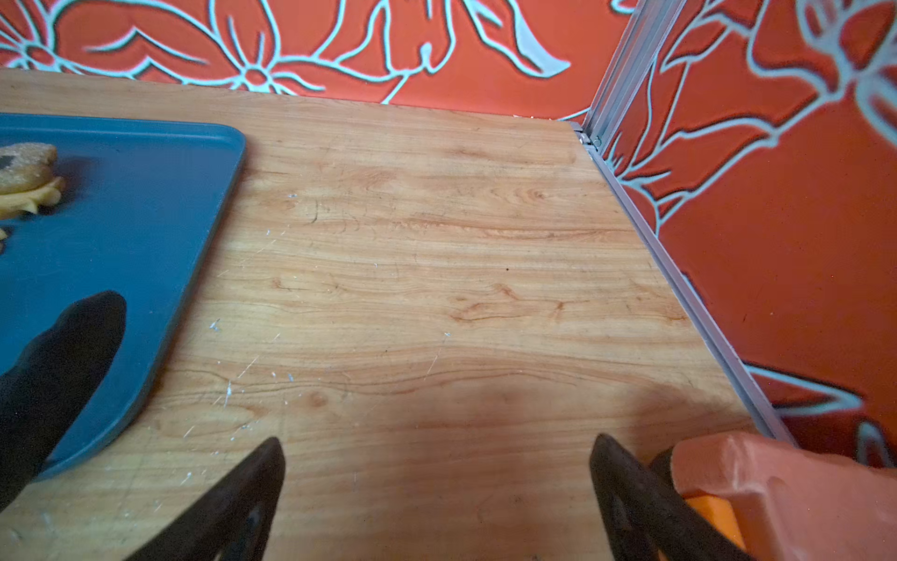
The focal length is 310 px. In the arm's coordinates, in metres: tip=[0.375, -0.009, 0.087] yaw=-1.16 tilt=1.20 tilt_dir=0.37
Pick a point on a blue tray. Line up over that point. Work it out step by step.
Blue tray: pixel (123, 238)
Going straight down, the gripper lands at: (420, 498)
Gap right in the image ≈ -0.212 m
Gap up in the image ≈ 0.130 m
Image right, in the arm's axes = (cos(yaw), sin(yaw)) = (cos(-1.16), sin(-1.16)) = (0.399, -0.917)
Image up, in the arm's axes = (-sin(yaw), cos(yaw)) = (0.917, 0.399)
Move = gap right · image right + gap up · image up = -0.212 · (0.399, -0.917) + 0.130 · (0.917, 0.399) = (0.035, 0.246) m
New position = tip + move = (0.375, -0.009) + (0.035, 0.246) = (0.410, 0.237) m
Distance to move = √(0.035² + 0.246²) = 0.248 m
Lined up before the move (within 0.02 m)? 0.248 ≥ 0.02, so no
